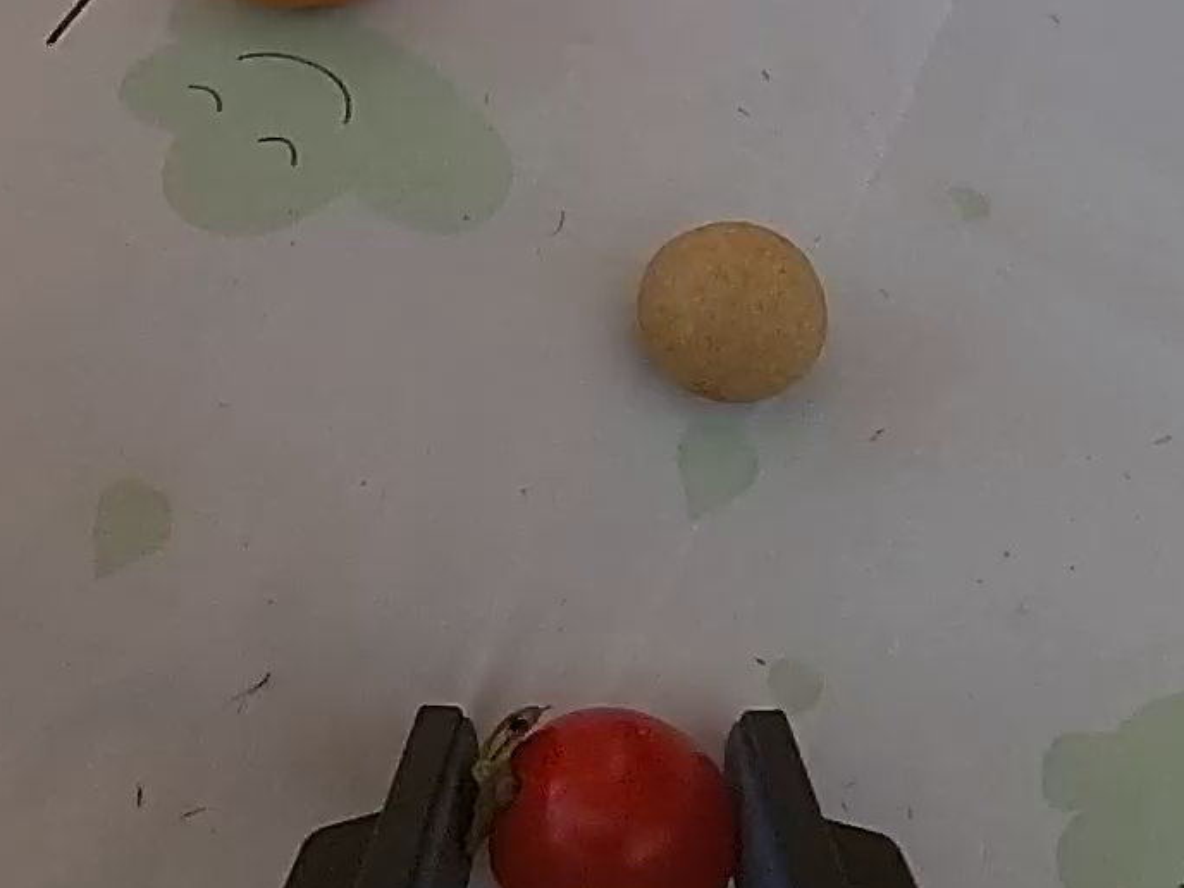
To grasp the small tan round fruit at (730, 302), the gripper must open about 1.0 inches.
